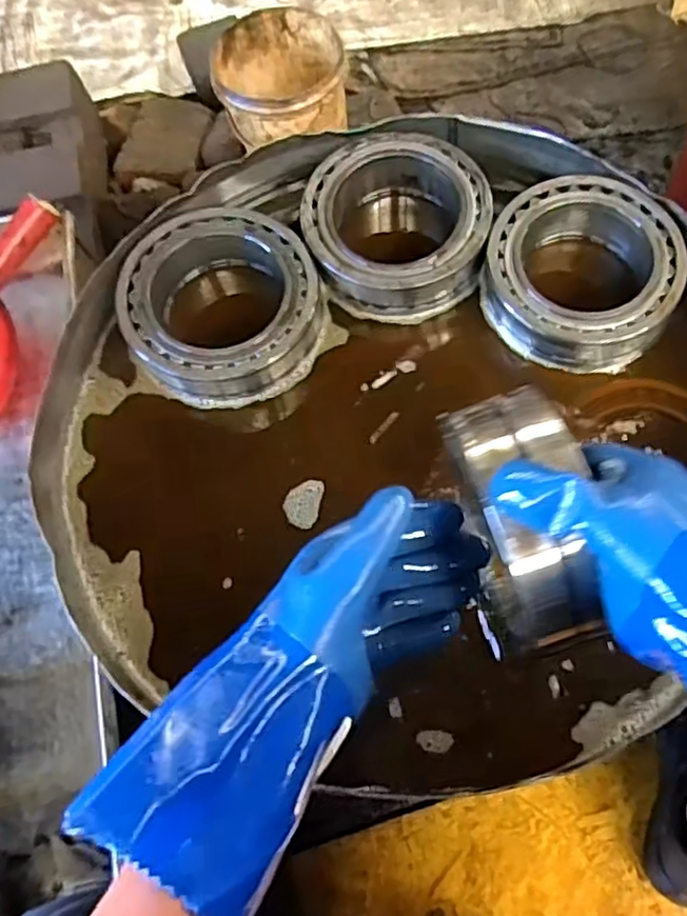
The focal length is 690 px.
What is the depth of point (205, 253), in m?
0.555
